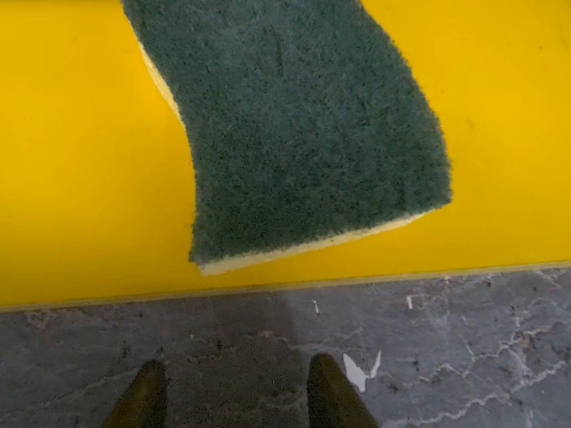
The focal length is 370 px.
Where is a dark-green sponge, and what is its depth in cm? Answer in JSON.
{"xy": [311, 120], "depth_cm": 9.6}
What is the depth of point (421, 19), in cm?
13.8
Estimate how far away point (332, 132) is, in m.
0.095
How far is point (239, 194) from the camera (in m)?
0.089
